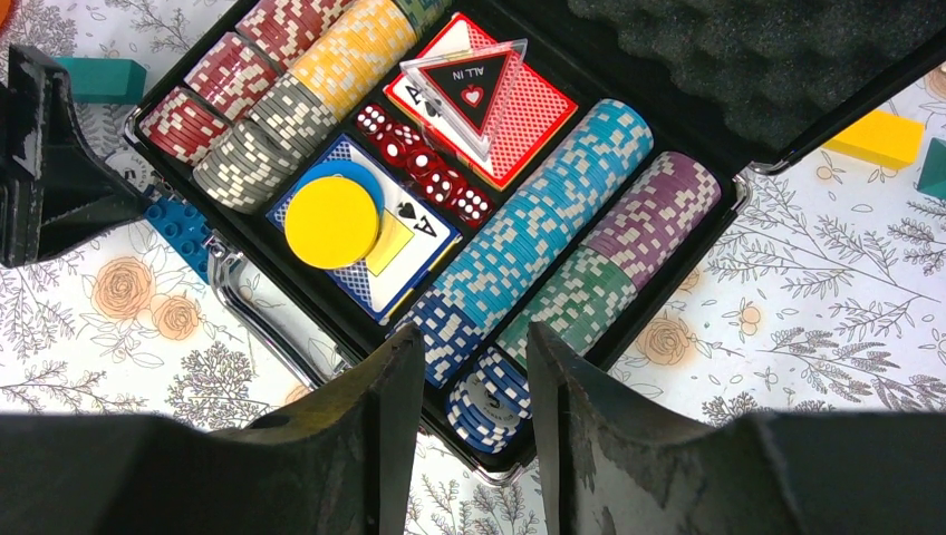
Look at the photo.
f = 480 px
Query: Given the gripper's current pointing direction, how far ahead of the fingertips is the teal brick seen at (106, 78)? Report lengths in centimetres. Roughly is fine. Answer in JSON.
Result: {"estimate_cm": 21}
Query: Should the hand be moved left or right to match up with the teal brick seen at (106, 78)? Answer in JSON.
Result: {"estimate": "left"}
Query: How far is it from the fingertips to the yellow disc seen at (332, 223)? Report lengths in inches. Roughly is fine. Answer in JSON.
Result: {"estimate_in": 5}
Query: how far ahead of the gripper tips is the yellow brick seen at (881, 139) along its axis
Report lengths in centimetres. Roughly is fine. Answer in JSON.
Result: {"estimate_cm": 15}
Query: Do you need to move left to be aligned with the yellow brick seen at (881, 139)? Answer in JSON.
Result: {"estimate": false}
